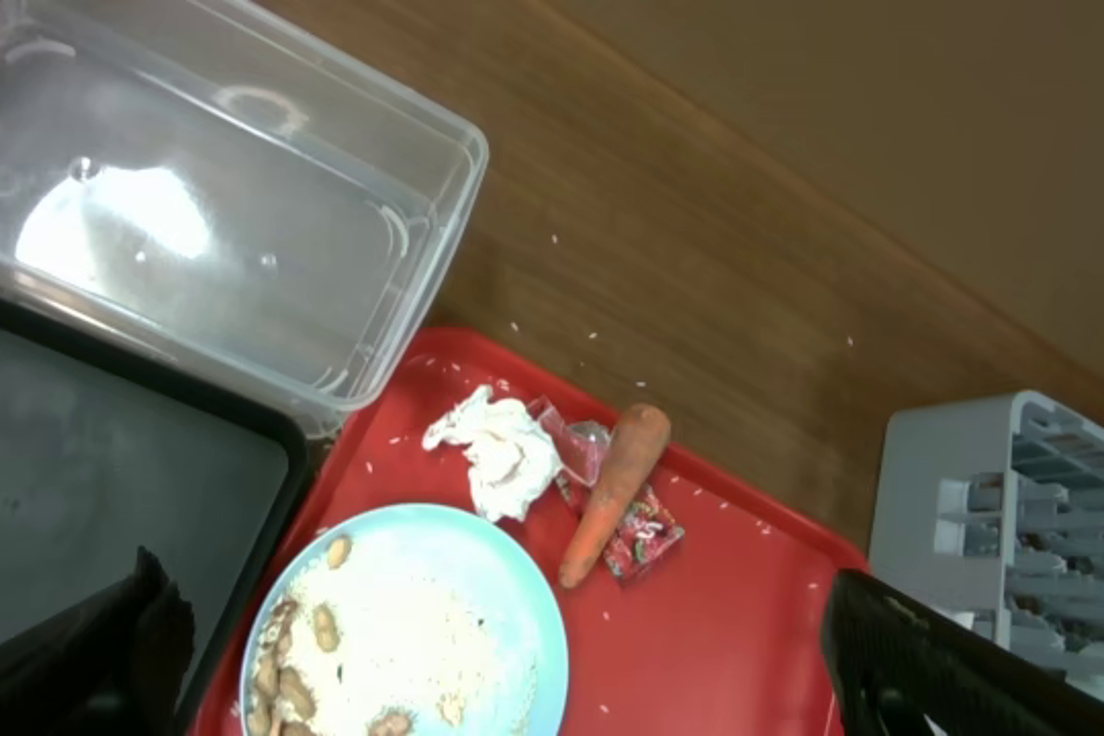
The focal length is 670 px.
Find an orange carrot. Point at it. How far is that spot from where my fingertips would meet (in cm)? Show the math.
Where the fingertips would meet: pixel (500, 604), depth ≈ 9.5 cm
Orange carrot: pixel (638, 440), depth ≈ 43.0 cm
Ahead = object depth − fingertip depth = 43.0 − 9.5 = 33.5 cm
Right of the fingertips ≈ 8.6 cm
Down from the fingertips ≈ 1.2 cm
Straight-line distance = √(ahead² + right² + down²) = √(33.5² + 8.6² + 1.2²) = 34.6 cm
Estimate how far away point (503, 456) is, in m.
0.41
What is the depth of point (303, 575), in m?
0.38
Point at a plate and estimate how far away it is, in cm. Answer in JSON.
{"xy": [434, 538], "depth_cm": 40.5}
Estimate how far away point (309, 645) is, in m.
0.37
